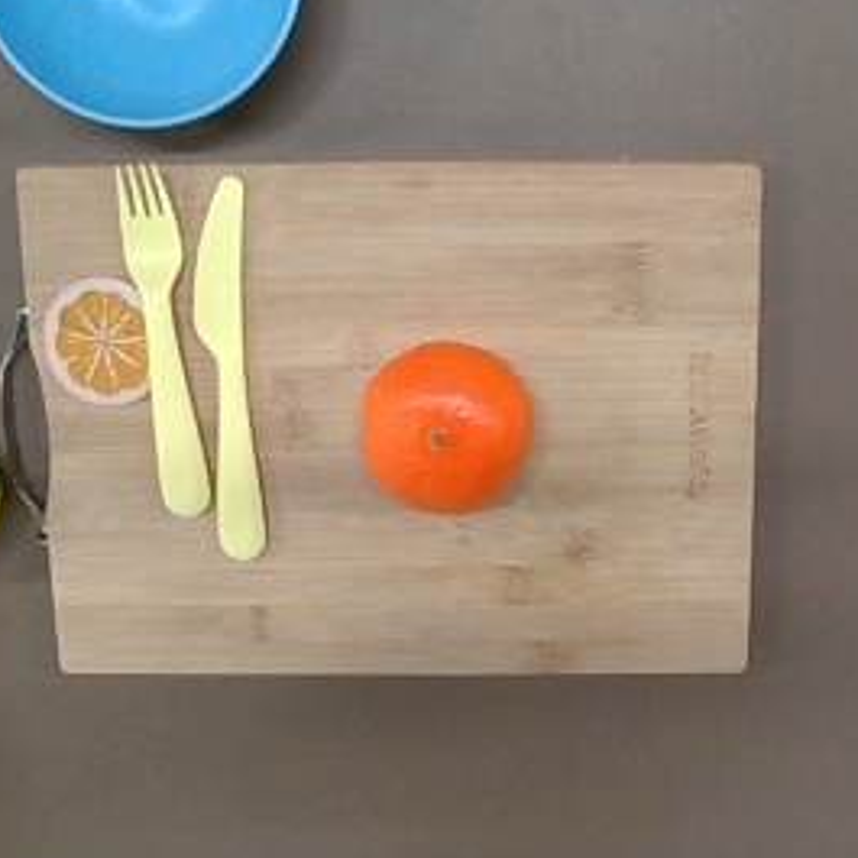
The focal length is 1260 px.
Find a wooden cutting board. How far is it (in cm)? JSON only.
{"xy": [603, 280], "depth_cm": 56.0}
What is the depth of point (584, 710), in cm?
61.3
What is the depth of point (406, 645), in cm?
59.5
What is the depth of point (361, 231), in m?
0.556
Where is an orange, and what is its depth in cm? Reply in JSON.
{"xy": [98, 315], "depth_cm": 55.9}
